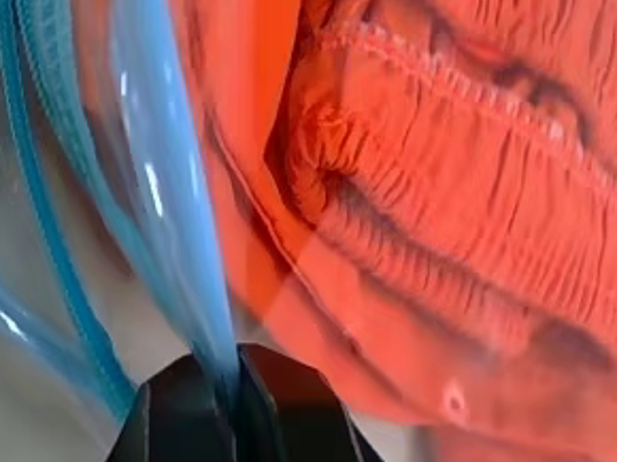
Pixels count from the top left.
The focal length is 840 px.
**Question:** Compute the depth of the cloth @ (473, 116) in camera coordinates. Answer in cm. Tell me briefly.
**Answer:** The estimated depth of the cloth @ (473, 116) from the camera is 13.8 centimetres.

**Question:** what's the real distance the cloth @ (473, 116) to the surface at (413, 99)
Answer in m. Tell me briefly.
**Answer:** As the crow flies, the cloth @ (473, 116) to the surface at (413, 99) is 0.012 metres.

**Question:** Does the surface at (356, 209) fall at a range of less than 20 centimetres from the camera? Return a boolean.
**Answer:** true

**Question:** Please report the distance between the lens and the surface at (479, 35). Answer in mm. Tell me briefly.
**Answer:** From the viewpoint of this photo, the surface at (479, 35) is 141 millimetres away.

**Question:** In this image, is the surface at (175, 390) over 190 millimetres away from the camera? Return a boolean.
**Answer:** false

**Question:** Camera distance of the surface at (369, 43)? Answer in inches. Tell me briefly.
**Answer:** From the lens, the surface at (369, 43) is about 5.1 inches away.

